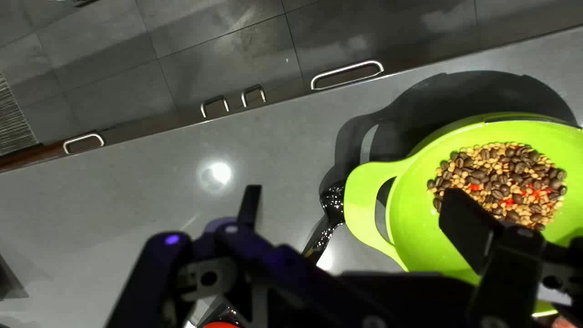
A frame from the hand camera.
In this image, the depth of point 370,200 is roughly 30.6 centimeters.
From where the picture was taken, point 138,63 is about 146.2 centimeters away.
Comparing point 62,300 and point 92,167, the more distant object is point 62,300.
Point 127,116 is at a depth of 157.8 centimeters.
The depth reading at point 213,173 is 45.0 centimeters.
